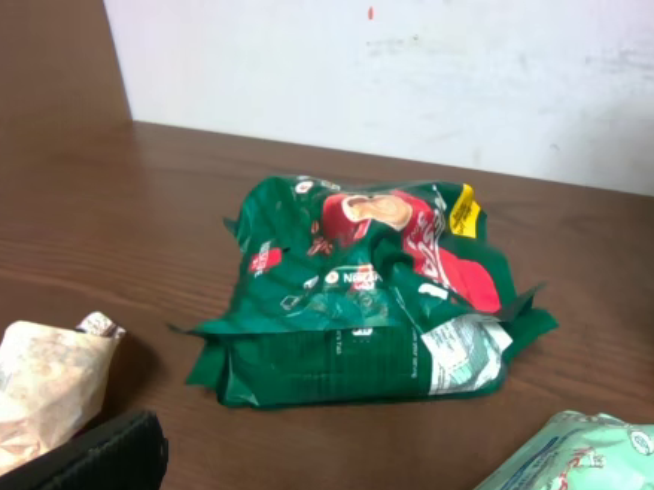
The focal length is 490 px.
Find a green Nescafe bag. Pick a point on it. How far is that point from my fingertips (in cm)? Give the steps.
Where the fingertips would meet: pixel (394, 440), depth ≈ 9.5 cm
Green Nescafe bag: pixel (364, 291), depth ≈ 27.6 cm
Ahead = object depth - fingertip depth = 27.6 - 9.5 = 18.1 cm
Right of the fingertips ≈ -1.9 cm
Down from the fingertips ≈ -2.1 cm
Distance = sqrt(ahead^2 + right^2 + down^2) = sqrt(18.1^2 + (-1.9)^2 + (-2.1)^2) = 18.3 cm
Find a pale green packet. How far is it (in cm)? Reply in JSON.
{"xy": [572, 477], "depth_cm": 20.9}
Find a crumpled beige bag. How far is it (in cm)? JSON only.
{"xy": [29, 379], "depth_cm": 22.5}
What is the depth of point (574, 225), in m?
0.519
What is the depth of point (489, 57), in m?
0.550
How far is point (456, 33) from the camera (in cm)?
54.6
